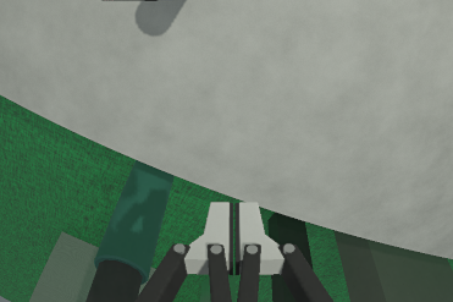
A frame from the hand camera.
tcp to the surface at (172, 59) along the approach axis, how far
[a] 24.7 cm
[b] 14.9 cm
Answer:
b
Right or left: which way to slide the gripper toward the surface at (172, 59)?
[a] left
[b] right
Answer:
a
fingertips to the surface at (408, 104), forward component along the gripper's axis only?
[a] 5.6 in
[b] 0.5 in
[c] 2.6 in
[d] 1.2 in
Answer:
a
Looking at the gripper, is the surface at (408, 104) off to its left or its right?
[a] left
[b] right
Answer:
b
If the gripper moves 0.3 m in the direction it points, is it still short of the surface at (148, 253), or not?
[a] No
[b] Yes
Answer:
a
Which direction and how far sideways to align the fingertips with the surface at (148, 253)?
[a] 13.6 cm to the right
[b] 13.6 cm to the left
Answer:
b
